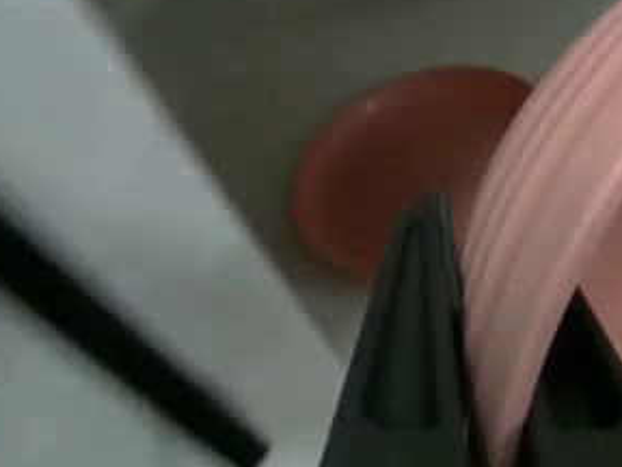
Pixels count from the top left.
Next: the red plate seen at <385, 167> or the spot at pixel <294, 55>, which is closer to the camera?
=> the red plate seen at <385, 167>
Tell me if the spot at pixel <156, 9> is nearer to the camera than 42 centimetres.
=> no
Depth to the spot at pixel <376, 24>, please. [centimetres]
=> 59.9 centimetres
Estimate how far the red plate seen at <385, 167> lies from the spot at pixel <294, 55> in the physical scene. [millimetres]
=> 203 millimetres
